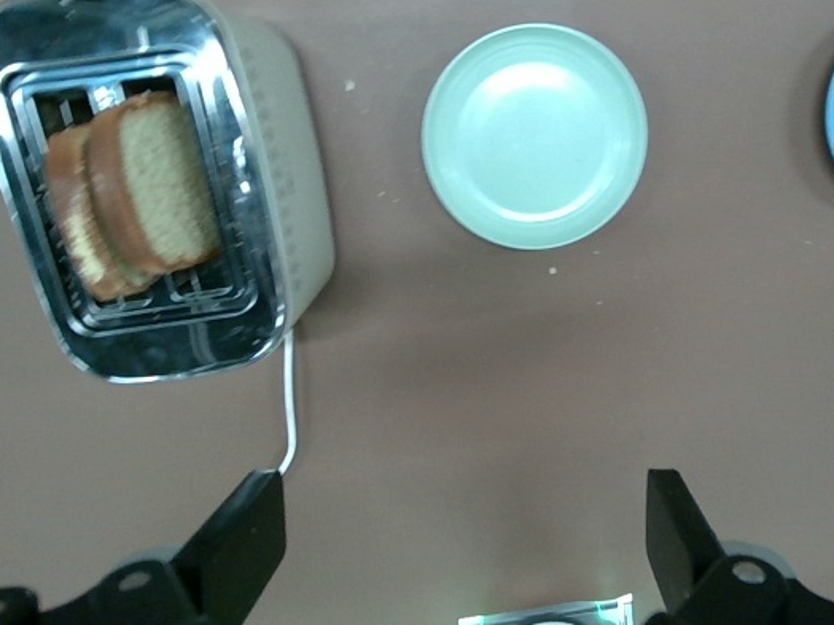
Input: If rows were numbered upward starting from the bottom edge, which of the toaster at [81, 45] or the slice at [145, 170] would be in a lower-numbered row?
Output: the slice
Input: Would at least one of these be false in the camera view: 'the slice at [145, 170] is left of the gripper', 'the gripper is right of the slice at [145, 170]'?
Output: no
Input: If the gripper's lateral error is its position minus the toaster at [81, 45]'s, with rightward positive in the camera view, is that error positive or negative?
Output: positive
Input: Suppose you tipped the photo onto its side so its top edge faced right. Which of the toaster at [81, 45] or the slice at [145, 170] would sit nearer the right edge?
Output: the toaster
